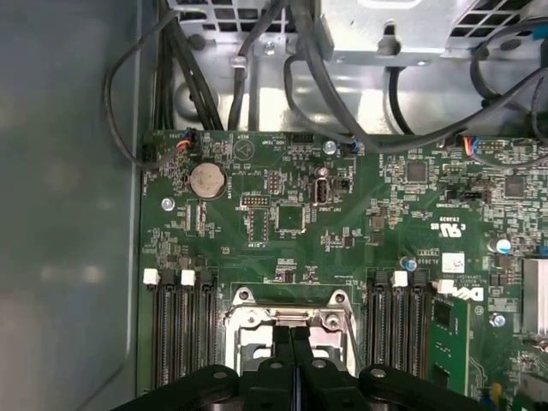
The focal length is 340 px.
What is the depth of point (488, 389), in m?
0.196
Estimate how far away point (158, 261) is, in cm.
20.0
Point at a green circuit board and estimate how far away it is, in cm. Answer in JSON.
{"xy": [300, 223], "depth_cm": 20.0}
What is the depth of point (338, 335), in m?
0.192
